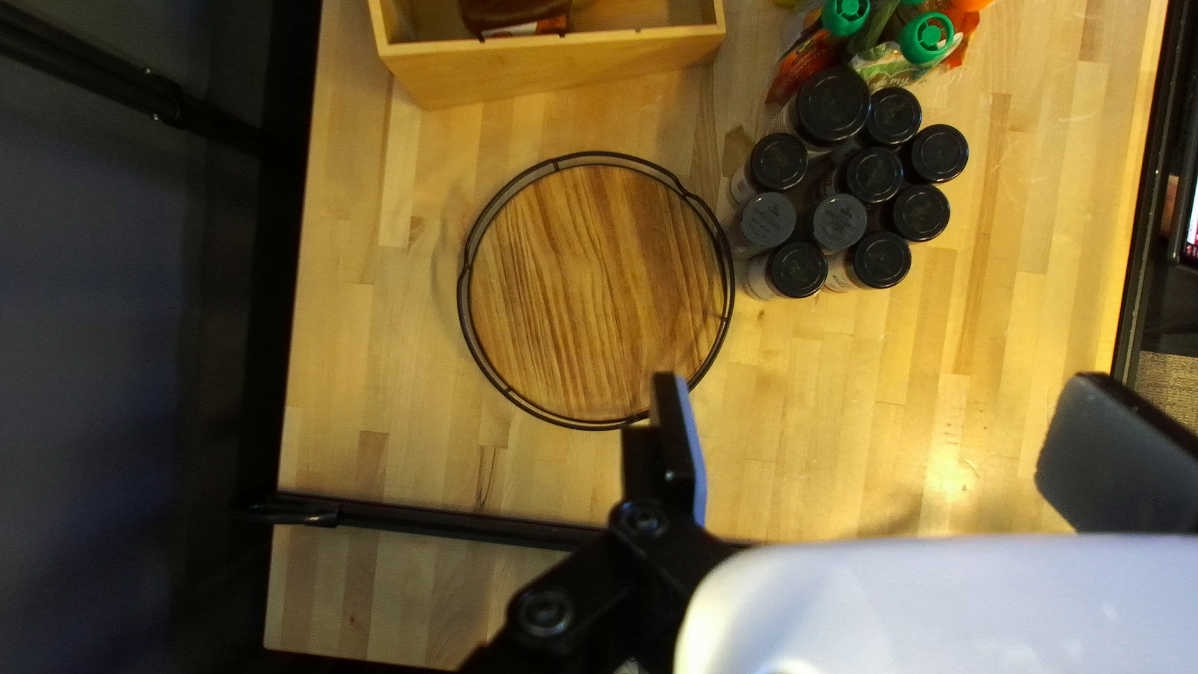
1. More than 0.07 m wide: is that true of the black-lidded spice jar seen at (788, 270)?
No.
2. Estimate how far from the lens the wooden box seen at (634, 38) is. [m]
0.516 m.
